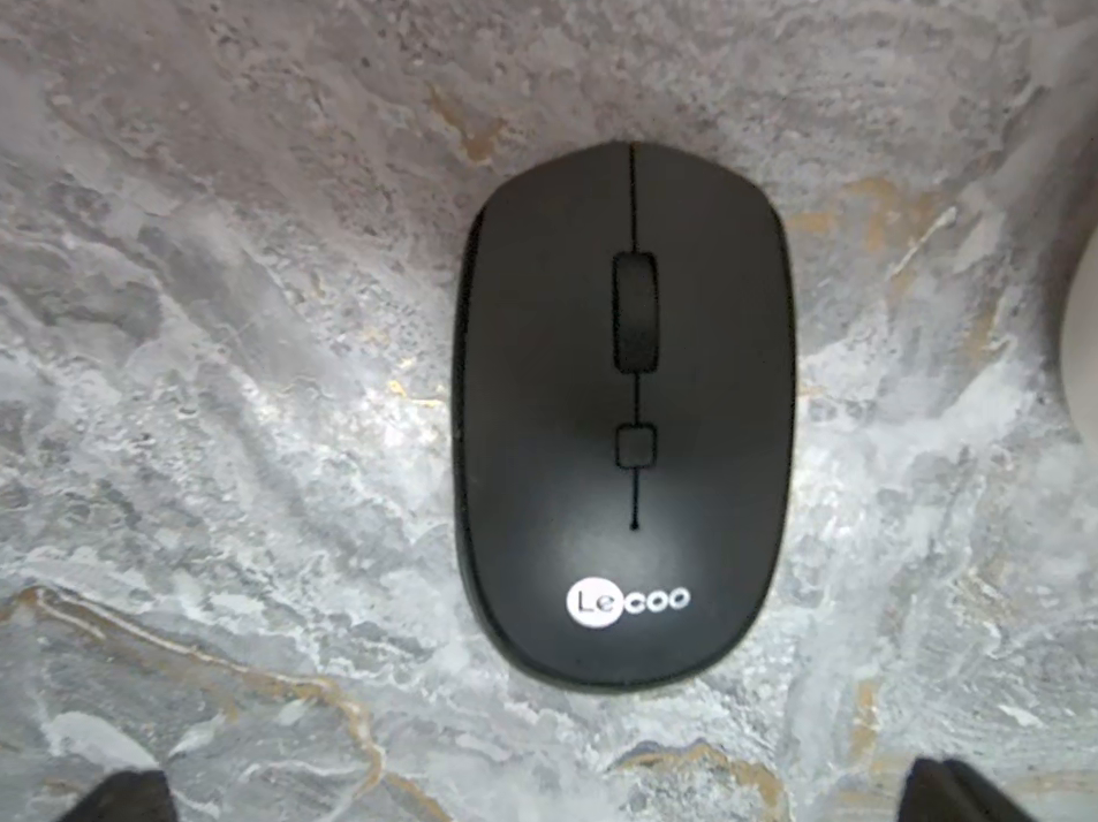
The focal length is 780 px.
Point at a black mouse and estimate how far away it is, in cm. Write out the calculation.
Position in the image: (620, 387)
Endpoints: (623, 143), (623, 689)
Span in the image = 689 - 143 = 546 px
Actual span ≈ 8.6 cm
Distance = focal length * actual span / span in the image = 780 * 8.6 / 546 = 12.3 cm
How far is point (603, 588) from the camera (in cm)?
12.7
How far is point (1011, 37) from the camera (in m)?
0.128
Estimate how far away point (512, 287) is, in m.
0.120
